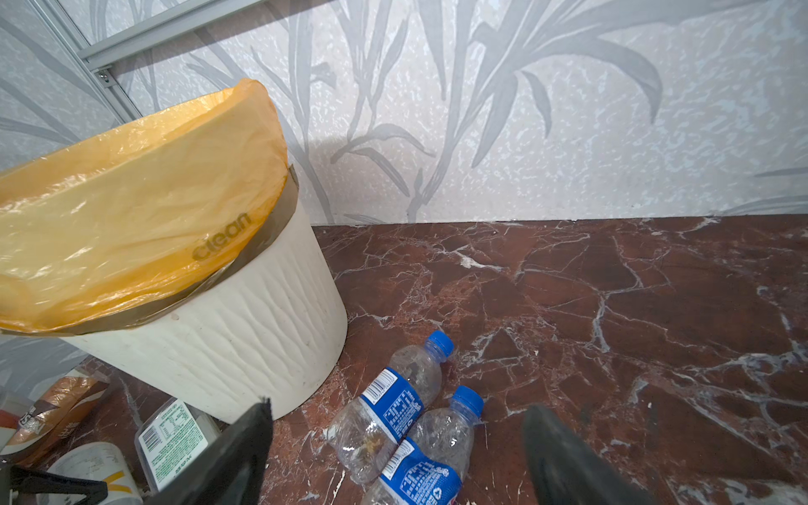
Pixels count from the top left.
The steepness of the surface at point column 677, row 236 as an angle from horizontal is 0°.
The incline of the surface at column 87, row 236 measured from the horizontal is 90°.
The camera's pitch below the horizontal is 40°.
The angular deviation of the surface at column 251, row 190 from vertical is 4°.
